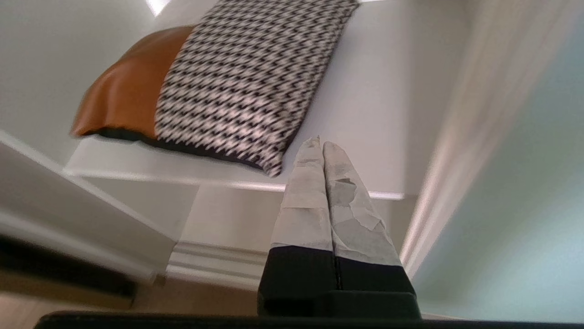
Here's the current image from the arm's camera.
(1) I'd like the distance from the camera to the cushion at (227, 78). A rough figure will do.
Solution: 43 centimetres
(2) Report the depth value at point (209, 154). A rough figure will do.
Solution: 44 centimetres
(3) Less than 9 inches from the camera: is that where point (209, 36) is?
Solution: Nope
